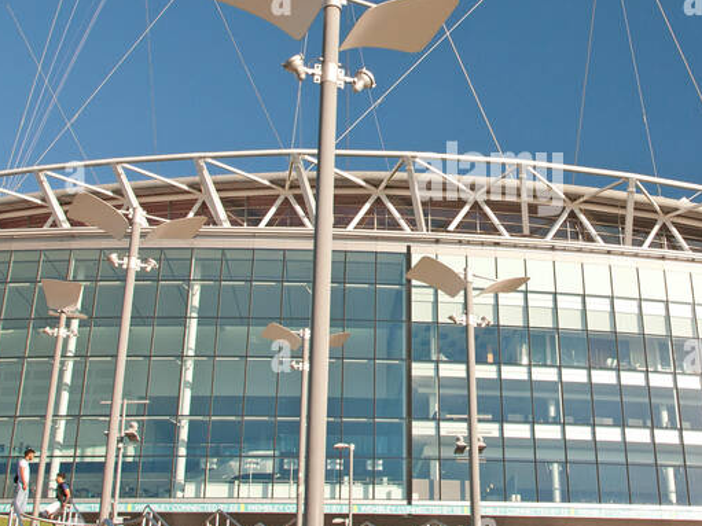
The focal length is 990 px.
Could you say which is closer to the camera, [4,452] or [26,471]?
[26,471]

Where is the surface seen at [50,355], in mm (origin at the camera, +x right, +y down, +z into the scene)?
(-12948, 4017, 45810)

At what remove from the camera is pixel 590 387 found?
4274cm

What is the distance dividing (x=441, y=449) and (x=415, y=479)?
1702 mm

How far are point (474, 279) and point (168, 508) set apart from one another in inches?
633

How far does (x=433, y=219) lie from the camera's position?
52169 millimetres

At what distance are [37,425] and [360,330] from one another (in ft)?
45.7

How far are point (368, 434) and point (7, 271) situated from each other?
18.5 metres

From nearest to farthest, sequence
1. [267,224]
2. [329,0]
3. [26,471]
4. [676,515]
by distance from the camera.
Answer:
[329,0]
[26,471]
[676,515]
[267,224]

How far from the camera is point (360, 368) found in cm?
4321

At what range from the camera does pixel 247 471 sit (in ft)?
136

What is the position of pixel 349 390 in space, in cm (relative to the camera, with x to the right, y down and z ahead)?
(7, 545, 4275)

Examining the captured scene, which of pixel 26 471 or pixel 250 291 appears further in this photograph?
pixel 250 291

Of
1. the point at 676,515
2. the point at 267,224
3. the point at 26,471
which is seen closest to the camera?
the point at 26,471

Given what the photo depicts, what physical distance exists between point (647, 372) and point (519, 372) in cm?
608

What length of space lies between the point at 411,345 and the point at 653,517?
12.6 meters

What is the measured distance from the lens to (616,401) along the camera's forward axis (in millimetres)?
42653

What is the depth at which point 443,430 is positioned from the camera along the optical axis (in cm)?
4207

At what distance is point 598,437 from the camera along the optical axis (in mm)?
41695

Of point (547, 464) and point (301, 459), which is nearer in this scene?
point (301, 459)

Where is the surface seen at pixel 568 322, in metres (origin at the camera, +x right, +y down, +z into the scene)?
(9.89, 2.69, 44.05)

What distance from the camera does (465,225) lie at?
53.2m

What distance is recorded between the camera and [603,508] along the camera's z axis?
40.2m
